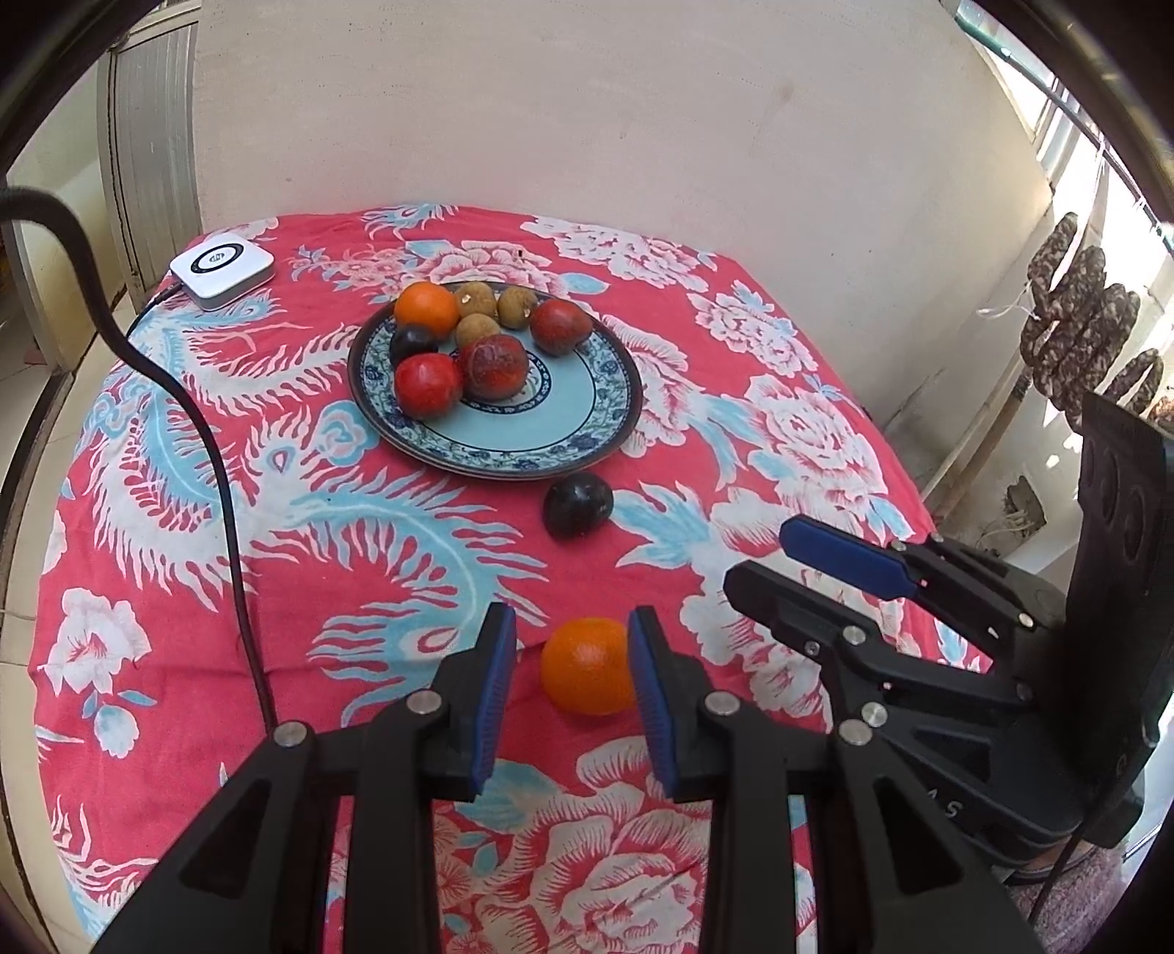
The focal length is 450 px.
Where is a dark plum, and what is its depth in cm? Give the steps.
Position in the image: (578, 505)
Edges: (542, 520), (611, 489)
Size in pixels = sqrt((611 - 542)^2 + (520 - 489)^2) = 76 px
True size: about 2.9 cm
Depth = focal length * true size / size in pixels = 450 * 2.9 / 76 = 17.2 cm
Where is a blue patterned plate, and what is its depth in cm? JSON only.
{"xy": [588, 433], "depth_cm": 21.3}
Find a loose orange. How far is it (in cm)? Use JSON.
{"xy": [588, 664], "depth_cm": 12.9}
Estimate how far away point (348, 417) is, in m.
0.186
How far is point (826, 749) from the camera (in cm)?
6.5
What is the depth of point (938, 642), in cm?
21.7
